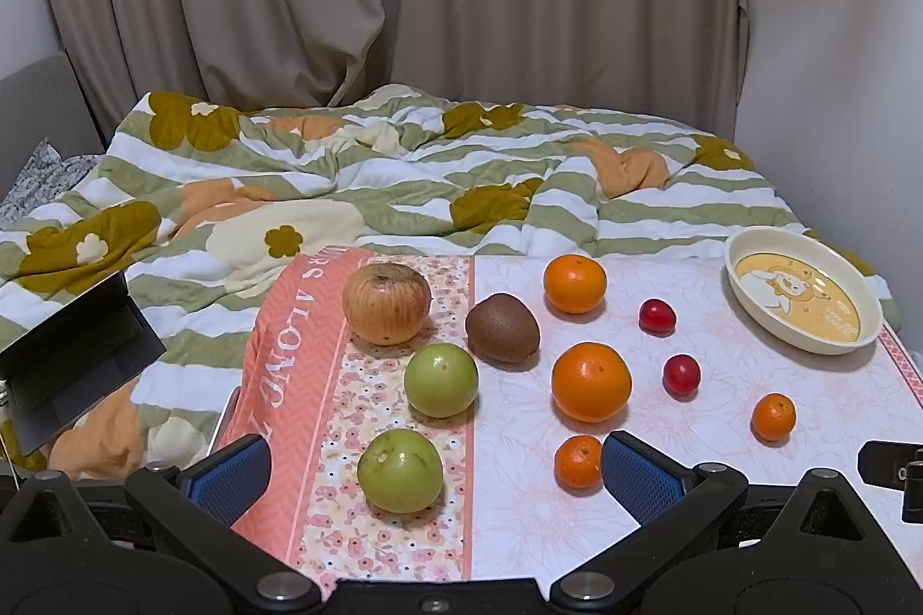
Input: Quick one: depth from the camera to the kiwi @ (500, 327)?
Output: I'd say 40.2 cm.
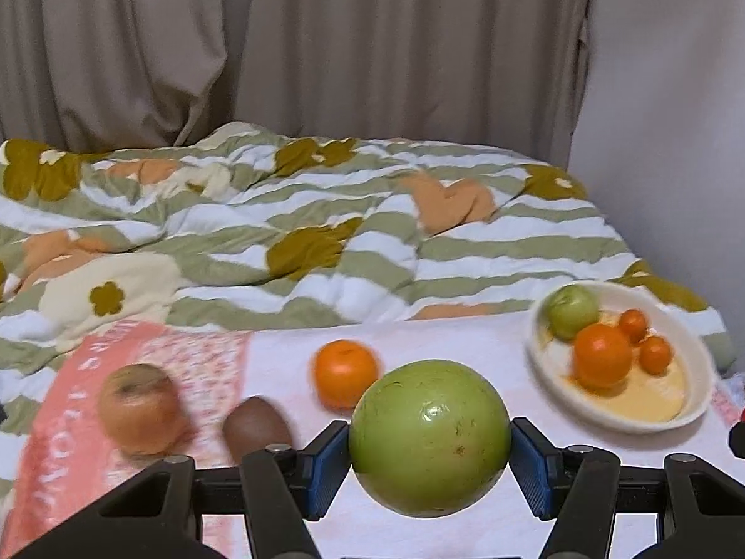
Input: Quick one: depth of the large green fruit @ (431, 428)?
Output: I'd say 12.3 cm.
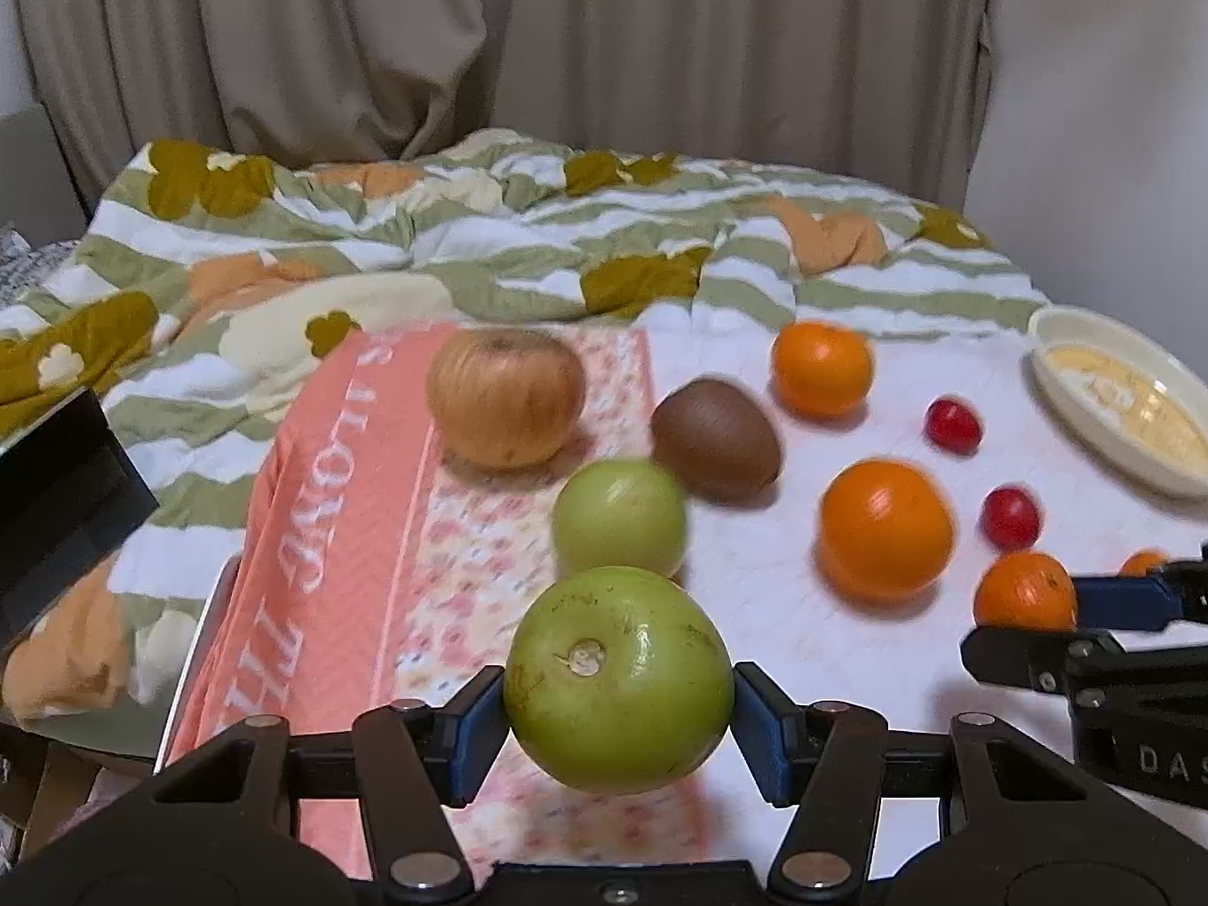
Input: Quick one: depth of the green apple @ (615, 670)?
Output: I'd say 12.6 cm.
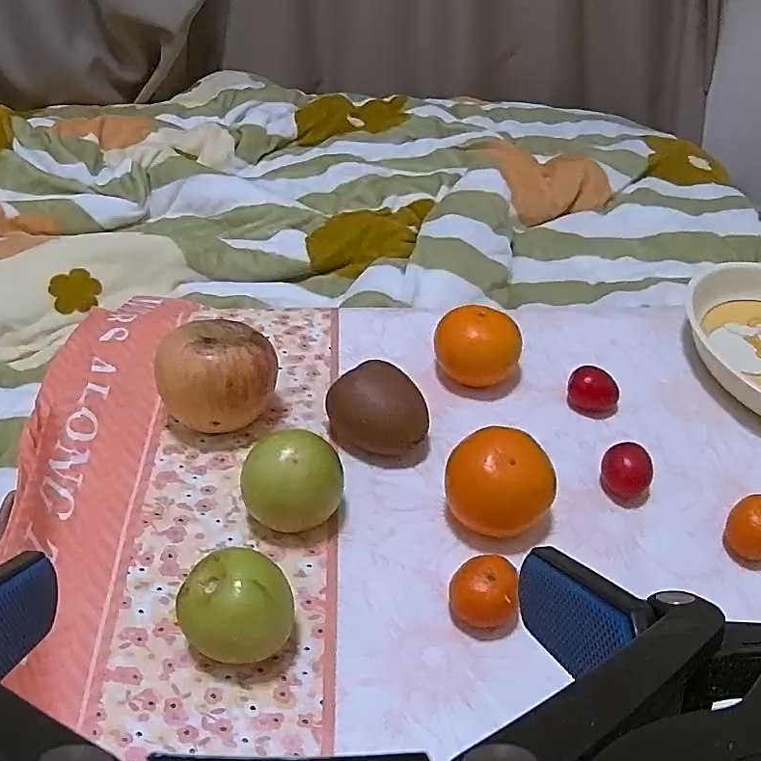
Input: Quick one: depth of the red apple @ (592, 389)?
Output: I'd say 43.0 cm.
